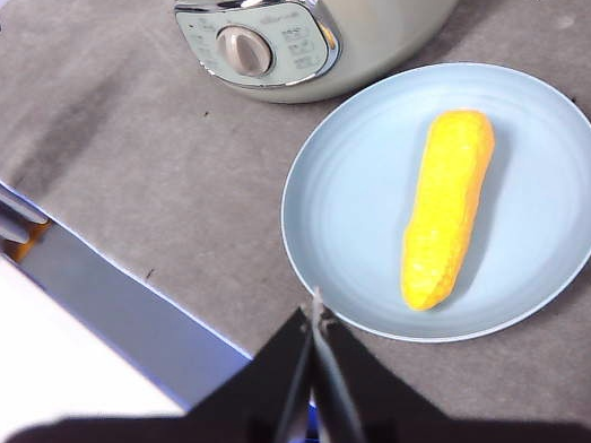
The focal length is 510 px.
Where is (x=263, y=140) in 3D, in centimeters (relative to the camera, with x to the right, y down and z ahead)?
(-2.6, -6.8, 42.6)

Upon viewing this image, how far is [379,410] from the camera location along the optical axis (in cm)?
8.0

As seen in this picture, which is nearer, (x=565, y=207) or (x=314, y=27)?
(x=565, y=207)

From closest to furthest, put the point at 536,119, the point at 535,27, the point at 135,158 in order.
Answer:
1. the point at 536,119
2. the point at 535,27
3. the point at 135,158

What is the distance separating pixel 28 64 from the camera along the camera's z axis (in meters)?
0.636

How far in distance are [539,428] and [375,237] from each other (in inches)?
11.07

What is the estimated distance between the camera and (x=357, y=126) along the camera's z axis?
1.234 feet

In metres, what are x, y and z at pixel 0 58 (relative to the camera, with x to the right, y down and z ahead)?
(-0.380, -0.211, 0.673)

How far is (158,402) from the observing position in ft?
1.165

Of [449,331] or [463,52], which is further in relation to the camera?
[463,52]

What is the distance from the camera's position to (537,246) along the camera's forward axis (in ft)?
0.965

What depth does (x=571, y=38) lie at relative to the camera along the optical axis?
0.357 metres

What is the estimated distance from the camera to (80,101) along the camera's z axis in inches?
21.80

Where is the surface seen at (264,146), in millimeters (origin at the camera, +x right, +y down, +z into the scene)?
(-25, -62, 421)

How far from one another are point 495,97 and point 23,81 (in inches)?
21.33

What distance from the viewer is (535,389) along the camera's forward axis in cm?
26.4

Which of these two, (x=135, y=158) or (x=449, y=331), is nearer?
(x=449, y=331)

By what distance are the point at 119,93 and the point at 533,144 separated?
0.404m

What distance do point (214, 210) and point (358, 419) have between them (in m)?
0.341

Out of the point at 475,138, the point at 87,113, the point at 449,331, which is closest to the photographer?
the point at 449,331

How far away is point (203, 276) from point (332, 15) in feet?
0.666

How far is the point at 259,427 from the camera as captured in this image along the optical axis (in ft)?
0.207

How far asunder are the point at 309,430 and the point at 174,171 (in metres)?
0.305
